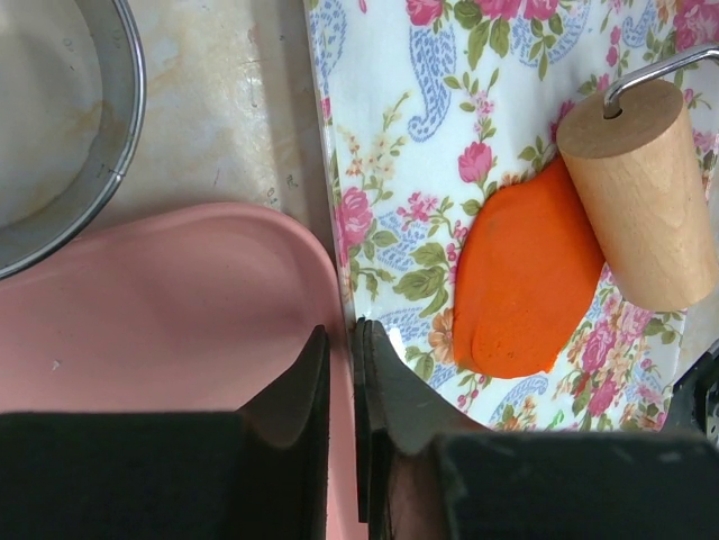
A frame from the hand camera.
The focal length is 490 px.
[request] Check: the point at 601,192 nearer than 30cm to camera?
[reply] Yes
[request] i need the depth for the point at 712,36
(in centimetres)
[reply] 22.4cm
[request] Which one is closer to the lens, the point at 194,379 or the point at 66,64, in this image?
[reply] The point at 66,64
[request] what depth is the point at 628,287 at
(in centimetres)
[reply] 21.3cm
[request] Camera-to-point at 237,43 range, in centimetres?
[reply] 12.0cm
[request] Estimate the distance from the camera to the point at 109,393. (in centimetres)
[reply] 12.6cm
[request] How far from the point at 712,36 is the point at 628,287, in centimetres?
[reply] 12.4cm
